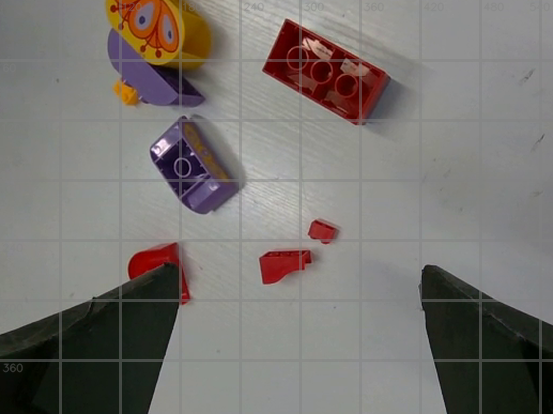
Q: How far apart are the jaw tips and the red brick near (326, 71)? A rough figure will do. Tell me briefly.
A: It measures 14 centimeters.
